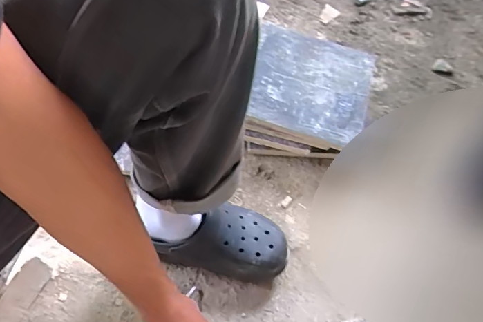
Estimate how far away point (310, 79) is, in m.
0.787
